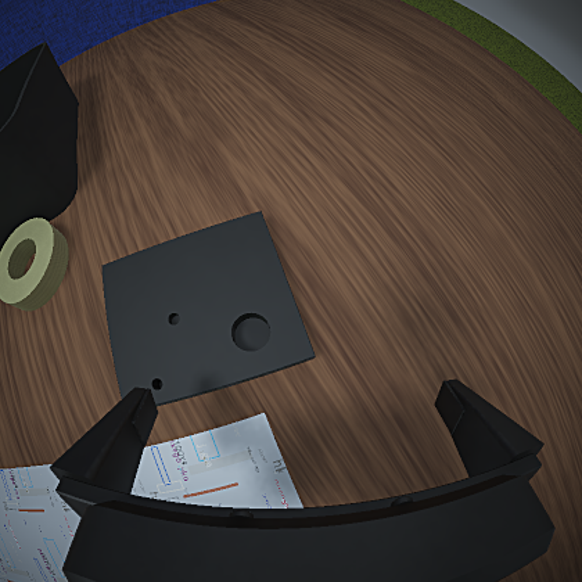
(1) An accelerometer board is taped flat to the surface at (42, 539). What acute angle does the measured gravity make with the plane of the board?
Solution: 90°
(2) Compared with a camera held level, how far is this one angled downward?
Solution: 71°
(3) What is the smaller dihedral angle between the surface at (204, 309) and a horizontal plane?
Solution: 0°
